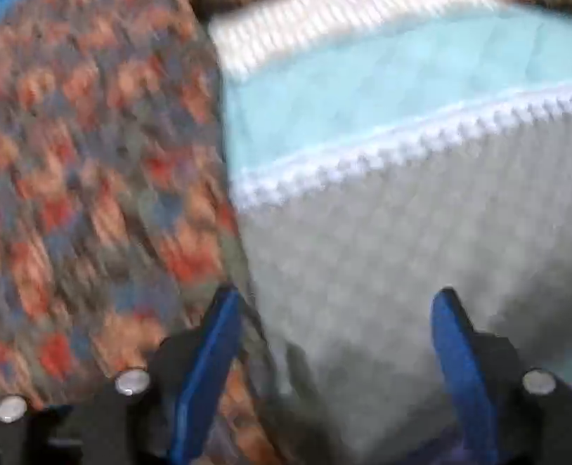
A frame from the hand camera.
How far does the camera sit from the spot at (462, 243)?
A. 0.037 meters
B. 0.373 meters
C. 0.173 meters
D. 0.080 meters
C
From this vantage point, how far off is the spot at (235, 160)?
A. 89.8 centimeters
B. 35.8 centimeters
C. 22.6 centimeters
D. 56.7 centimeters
C
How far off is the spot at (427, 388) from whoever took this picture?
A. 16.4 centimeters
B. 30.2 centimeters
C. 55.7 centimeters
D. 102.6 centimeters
A
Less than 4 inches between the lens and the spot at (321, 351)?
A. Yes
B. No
B
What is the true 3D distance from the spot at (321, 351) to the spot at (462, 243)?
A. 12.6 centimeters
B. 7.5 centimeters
B
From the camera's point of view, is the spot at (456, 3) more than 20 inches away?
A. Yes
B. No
B
